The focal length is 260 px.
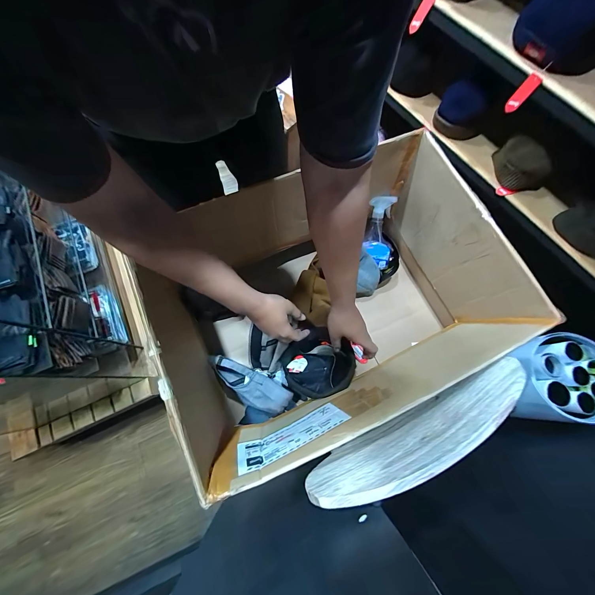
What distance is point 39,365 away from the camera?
2.155ft

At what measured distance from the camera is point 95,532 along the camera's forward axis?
1005mm

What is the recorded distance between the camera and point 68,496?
1032 millimetres

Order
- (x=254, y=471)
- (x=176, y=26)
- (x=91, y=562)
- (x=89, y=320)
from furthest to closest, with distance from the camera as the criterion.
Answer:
(x=91, y=562)
(x=89, y=320)
(x=254, y=471)
(x=176, y=26)

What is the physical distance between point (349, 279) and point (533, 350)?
52.5 centimetres

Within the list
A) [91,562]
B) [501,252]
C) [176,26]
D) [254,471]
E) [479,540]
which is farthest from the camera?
[91,562]

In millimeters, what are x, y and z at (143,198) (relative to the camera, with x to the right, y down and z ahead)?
(-211, -135, 354)

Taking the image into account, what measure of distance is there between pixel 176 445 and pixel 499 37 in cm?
171.4

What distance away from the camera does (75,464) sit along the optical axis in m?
1.092

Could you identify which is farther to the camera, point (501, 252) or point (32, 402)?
point (32, 402)

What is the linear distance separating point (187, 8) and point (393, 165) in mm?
568

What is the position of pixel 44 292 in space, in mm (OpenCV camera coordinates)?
(-764, -16, 781)

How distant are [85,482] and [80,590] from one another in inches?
13.27

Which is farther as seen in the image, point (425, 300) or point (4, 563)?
point (4, 563)

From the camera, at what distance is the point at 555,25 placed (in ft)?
1.737

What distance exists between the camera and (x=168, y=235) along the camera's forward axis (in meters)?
0.378

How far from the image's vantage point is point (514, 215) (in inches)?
30.29

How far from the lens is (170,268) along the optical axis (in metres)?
0.391

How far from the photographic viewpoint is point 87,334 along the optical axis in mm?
856

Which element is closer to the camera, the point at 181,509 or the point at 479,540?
the point at 479,540

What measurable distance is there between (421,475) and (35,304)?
39.36 inches

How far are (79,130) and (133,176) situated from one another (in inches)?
3.76

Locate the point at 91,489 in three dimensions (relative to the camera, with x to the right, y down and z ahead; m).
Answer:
(-0.840, 0.781, 1.052)
